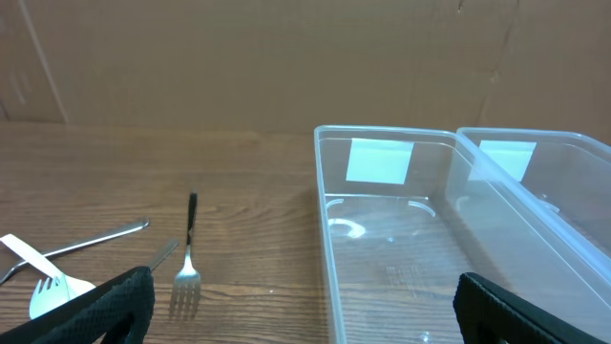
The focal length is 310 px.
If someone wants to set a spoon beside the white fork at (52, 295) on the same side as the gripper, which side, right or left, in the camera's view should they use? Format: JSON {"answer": "right"}
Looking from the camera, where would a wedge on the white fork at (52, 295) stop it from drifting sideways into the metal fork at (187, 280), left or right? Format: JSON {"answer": "right"}
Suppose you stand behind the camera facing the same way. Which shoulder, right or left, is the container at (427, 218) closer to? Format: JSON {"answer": "right"}
